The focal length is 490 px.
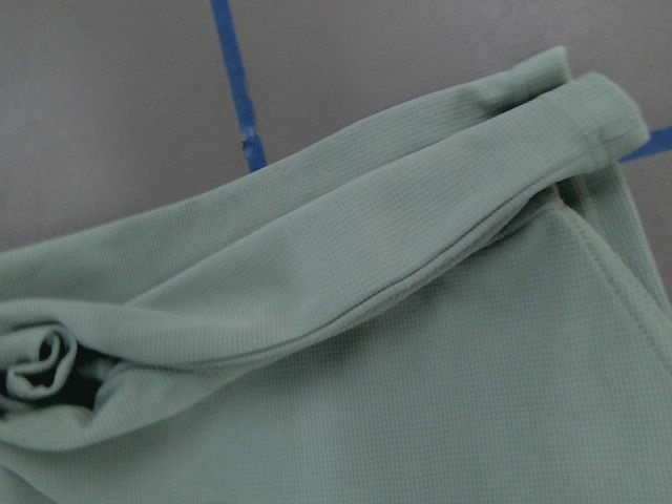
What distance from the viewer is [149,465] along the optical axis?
9.42 inches

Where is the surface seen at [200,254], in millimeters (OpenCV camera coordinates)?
(-71, 2, 251)

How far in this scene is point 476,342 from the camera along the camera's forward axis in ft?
0.691

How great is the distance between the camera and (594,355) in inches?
7.76

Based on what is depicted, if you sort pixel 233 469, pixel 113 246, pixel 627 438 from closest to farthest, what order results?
pixel 627 438 → pixel 233 469 → pixel 113 246

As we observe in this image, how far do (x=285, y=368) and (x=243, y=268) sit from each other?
5.1 cm

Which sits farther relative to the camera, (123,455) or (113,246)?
(113,246)

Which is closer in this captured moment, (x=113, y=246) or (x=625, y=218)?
(x=625, y=218)

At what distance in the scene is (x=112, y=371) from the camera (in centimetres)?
22.2

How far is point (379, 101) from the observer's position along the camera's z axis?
0.238 meters

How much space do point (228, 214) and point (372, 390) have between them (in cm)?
11.3

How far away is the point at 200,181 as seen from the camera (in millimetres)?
258

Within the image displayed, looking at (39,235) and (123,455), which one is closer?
(123,455)

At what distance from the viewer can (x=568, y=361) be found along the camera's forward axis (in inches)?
7.86

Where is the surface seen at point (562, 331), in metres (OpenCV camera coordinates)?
(0.094, 0.034, 0.203)

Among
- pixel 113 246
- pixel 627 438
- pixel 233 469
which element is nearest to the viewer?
pixel 627 438

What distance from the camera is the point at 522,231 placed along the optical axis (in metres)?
0.211

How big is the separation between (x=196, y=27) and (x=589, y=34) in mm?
198

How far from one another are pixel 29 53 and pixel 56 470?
0.794 feet

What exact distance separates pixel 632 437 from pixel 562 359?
38mm

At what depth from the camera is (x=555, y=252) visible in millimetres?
208

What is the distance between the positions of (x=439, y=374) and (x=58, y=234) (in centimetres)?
22.4

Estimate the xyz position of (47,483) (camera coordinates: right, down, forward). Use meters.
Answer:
(-0.144, 0.116, 0.240)
